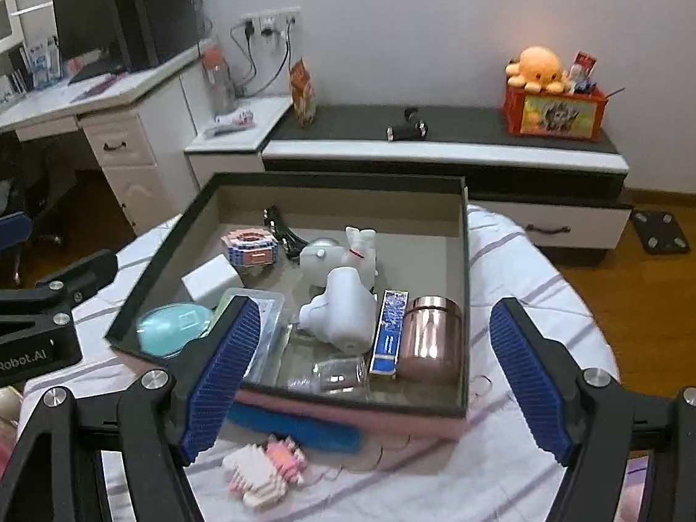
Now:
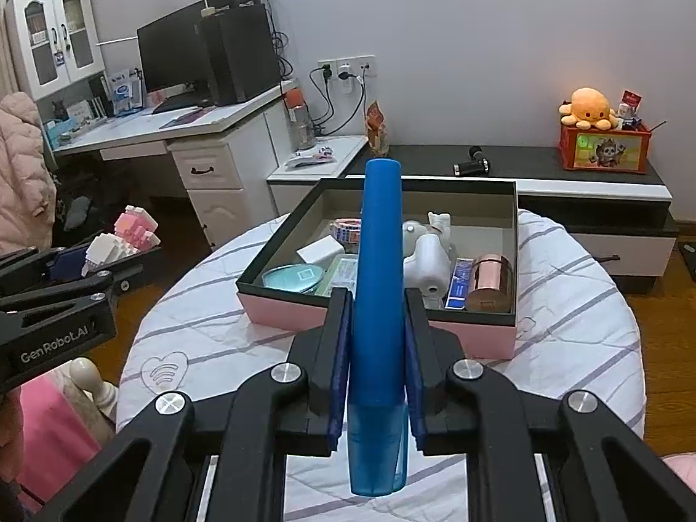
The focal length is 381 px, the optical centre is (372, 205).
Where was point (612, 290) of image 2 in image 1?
[589, 328]
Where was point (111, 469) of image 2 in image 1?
on the gripper
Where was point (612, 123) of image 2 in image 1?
[564, 86]
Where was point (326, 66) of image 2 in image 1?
[248, 21]
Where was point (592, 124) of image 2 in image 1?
[543, 87]
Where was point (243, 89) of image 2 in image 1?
[156, 53]
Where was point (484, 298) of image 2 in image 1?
[422, 366]
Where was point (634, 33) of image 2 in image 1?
out of view
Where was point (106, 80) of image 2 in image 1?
[26, 52]
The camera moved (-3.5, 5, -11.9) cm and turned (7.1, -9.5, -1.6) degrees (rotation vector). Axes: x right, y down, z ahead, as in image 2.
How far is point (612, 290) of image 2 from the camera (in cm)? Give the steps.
Match in image 1: (589, 328)
Lens distortion: too large to triangulate
Estimated depth ≈ 34.5 cm
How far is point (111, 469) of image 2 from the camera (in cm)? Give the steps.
Match in image 1: it moves with the camera, so can't triangulate
Estimated depth ≈ 4.4 cm
